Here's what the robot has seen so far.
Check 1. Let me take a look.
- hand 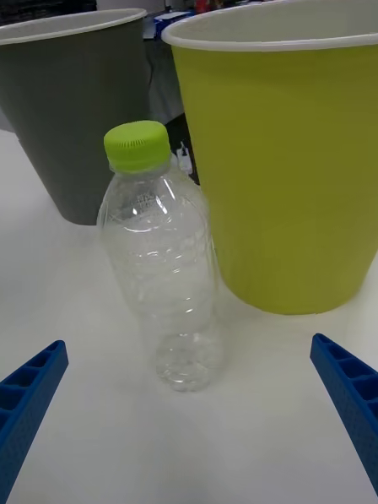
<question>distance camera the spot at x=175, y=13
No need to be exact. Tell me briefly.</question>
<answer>It's about 75 in away.</answer>
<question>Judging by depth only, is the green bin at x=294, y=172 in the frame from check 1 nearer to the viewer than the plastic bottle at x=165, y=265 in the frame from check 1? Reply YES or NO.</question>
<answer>NO</answer>
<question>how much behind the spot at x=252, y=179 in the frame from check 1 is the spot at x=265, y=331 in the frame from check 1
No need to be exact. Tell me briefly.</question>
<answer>About 3 in.</answer>
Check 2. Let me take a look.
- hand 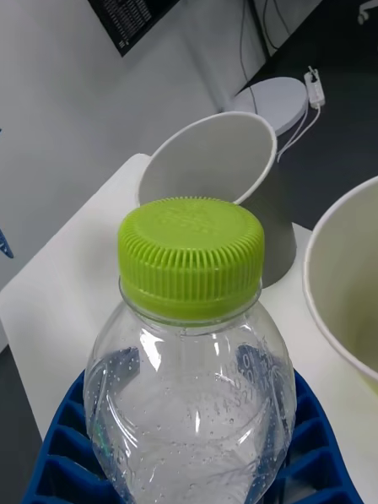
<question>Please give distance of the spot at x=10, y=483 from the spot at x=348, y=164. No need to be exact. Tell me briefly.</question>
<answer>Somewhere around 82 in.</answer>
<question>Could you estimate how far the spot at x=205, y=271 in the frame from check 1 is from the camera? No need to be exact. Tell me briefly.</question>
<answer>That's 8 in.</answer>
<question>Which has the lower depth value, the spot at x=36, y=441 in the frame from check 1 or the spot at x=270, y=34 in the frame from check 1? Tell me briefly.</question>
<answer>The spot at x=36, y=441 in the frame from check 1 is nearer.</answer>
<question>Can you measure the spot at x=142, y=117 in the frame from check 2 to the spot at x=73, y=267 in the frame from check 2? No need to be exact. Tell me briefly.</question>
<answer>roughly 51 in</answer>
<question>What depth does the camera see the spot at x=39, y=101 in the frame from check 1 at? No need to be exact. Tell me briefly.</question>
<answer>The depth is 13 in.</answer>
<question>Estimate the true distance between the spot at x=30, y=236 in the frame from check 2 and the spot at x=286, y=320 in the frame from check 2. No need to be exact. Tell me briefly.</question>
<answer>About 63 in.</answer>
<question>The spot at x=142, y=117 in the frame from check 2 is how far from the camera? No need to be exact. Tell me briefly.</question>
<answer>Somewhere near 74 in.</answer>
